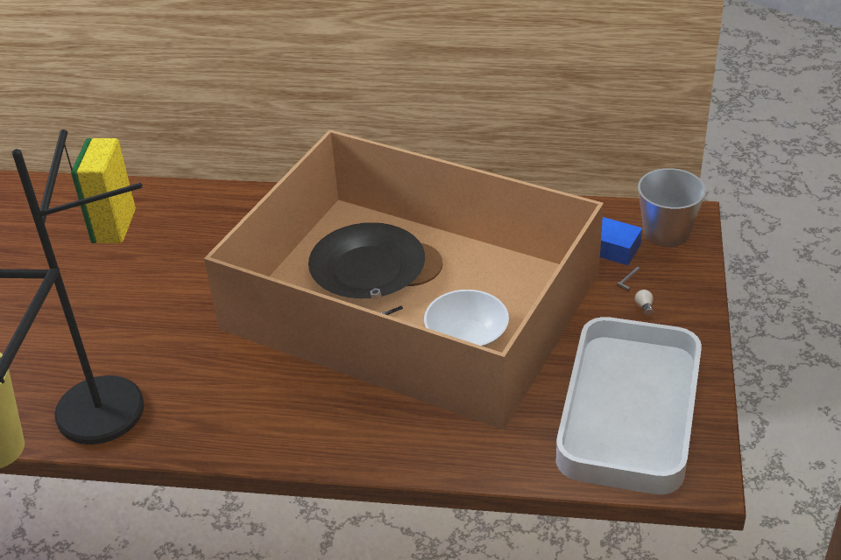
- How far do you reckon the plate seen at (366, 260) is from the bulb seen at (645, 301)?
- Roughly 1.2 feet.
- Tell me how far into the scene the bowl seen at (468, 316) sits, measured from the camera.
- Roughly 5.0 feet.
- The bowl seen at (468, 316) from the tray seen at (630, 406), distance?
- approx 0.8 feet
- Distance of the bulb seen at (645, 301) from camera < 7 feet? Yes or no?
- Yes.
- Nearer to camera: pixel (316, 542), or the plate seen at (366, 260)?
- Should be the plate seen at (366, 260).
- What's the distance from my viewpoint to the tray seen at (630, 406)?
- It's about 4.7 feet away.
